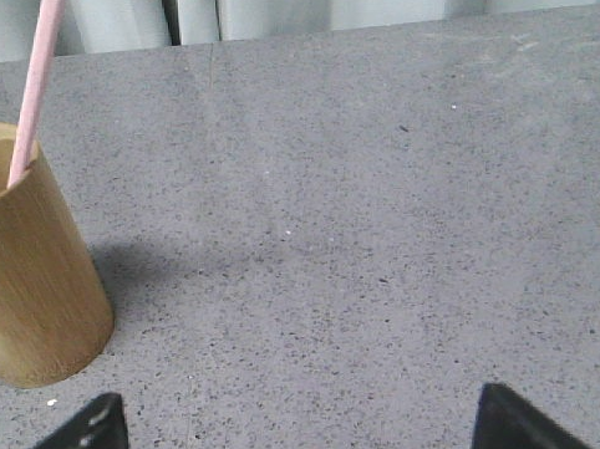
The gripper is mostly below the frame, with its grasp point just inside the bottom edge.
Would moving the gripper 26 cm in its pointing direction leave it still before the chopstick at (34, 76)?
No.
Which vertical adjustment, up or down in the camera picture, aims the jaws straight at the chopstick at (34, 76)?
Up.
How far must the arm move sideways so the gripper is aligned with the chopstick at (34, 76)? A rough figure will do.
11 cm to the left.
